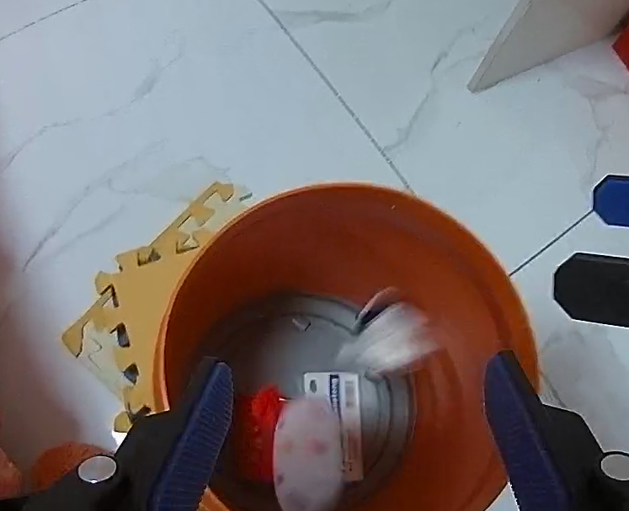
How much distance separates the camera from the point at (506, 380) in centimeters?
Maybe 10.3 cm.
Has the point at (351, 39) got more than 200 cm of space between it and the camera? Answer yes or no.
no
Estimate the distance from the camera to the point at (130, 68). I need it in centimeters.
Looks like 75.3 cm.
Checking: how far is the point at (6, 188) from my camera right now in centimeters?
65.1 cm.
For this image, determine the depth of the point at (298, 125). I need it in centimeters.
75.7 cm.
